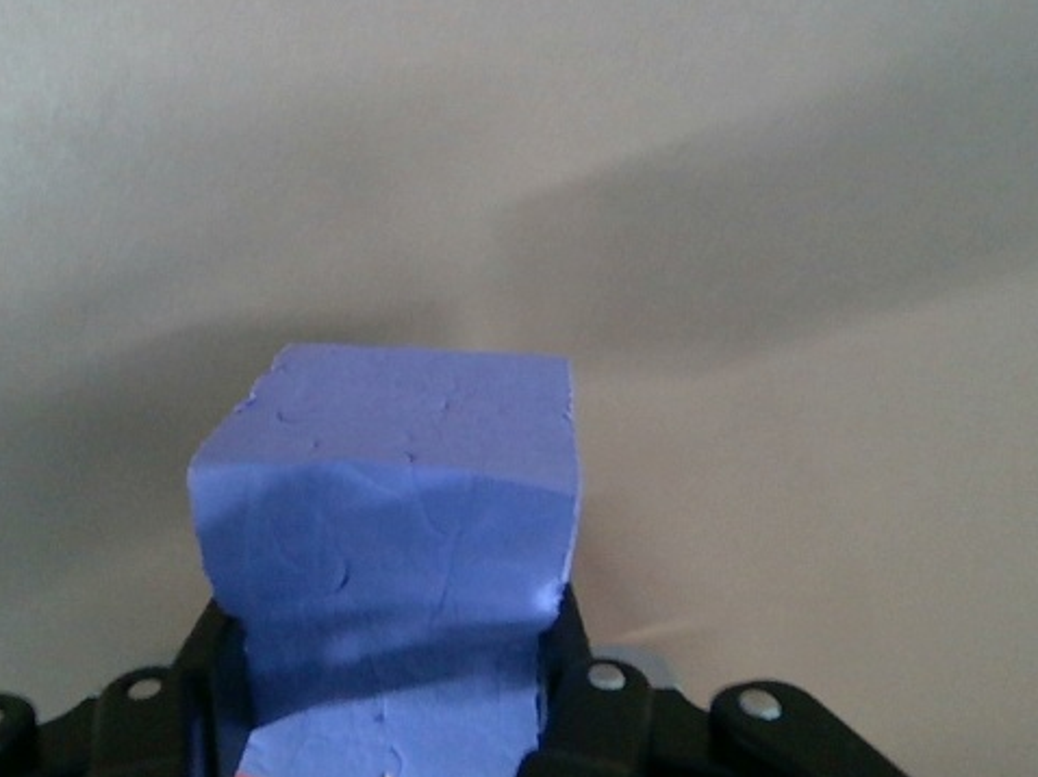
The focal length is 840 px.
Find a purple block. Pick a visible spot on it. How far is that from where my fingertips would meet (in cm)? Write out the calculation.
Where the fingertips would meet: at (396, 600), depth ≈ 16.4 cm
Purple block: at (387, 491), depth ≈ 12.1 cm
Ahead = object depth − fingertip depth = 12.1 − 16.4 = -4.3 cm
Right of the fingertips ≈ 0.2 cm
Down from the fingertips ≈ -3.1 cm
Distance = √(ahead² + right² + down²) = √((-4.3)² + 0.2² + (-3.1)²) = 5.3 cm
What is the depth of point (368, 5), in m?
0.241
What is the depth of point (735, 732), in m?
0.102
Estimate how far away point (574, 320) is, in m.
0.276
